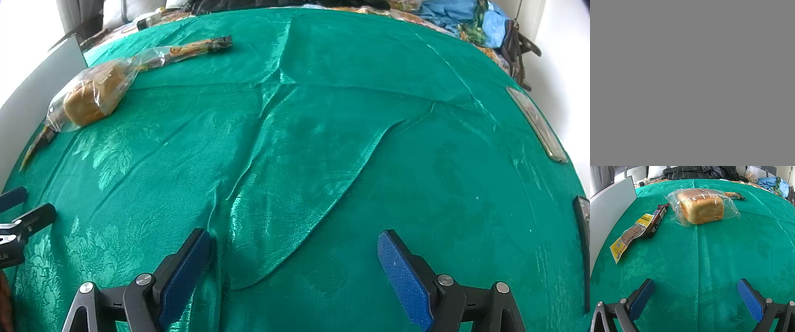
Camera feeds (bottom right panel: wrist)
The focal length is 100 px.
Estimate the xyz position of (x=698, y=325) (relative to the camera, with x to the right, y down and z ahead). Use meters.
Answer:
(0.006, 0.079, 0.078)

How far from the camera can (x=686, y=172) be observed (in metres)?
0.68

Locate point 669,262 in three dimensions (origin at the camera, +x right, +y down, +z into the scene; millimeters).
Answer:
(-31, 17, 127)

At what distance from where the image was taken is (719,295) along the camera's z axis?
0.10m

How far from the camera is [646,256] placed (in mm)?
133

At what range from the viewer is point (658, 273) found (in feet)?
0.38

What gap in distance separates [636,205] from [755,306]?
0.34m

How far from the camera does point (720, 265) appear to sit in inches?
4.76

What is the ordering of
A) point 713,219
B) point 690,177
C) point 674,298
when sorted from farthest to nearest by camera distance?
point 690,177 → point 713,219 → point 674,298

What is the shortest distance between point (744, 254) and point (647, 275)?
0.456 ft

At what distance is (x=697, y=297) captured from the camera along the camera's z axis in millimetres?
98

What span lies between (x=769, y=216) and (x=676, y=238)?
0.840ft

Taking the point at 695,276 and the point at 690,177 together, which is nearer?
the point at 695,276

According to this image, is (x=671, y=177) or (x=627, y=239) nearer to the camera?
(x=627, y=239)

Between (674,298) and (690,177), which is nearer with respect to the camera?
(674,298)

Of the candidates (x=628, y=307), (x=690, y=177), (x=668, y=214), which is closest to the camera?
(x=628, y=307)

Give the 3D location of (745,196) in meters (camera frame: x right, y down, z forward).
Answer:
(0.188, -0.189, 0.275)

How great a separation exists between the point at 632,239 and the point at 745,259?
17.4 cm

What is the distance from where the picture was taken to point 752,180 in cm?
79.6

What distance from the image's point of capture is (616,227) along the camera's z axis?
0.19m

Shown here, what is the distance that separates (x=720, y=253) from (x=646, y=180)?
95.8 centimetres

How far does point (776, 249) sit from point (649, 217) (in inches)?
9.48

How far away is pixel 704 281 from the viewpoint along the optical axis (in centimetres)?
10.9
